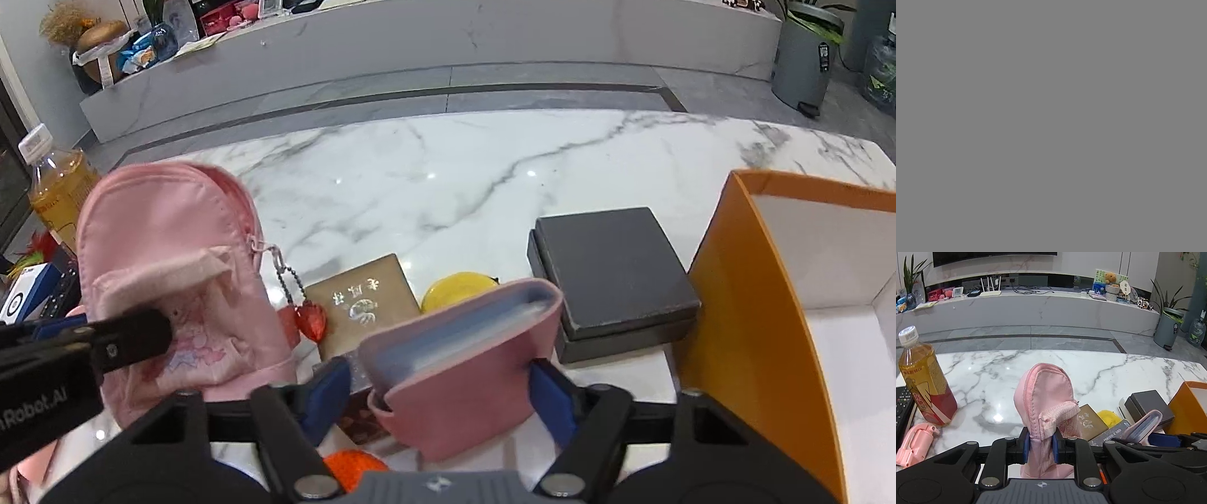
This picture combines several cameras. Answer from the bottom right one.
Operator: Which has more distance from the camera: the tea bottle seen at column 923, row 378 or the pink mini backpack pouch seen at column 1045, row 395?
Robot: The tea bottle sits farther back.
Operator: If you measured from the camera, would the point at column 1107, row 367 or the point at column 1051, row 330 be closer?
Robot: It looks like the point at column 1107, row 367 is nearer.
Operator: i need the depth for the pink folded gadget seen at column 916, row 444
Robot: About 206mm from the camera.
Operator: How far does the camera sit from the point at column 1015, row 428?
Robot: It's roughly 295mm from the lens.
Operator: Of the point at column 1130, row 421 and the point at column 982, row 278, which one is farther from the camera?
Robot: The point at column 982, row 278 is further.
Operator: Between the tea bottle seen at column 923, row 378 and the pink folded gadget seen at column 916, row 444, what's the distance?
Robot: roughly 112mm
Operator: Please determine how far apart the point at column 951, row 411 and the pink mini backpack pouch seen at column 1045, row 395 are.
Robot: That's roughly 229mm.
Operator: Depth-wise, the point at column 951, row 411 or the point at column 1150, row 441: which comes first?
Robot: The point at column 1150, row 441 sits closer.
